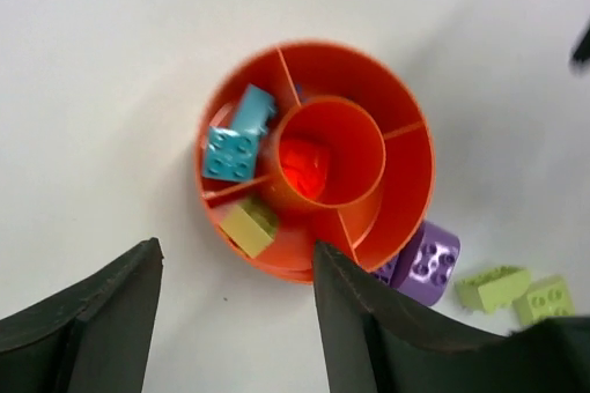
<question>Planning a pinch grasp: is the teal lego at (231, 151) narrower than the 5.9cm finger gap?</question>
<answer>Yes.</answer>
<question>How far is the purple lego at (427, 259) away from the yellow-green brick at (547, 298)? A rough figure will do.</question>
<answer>About 12cm.</answer>
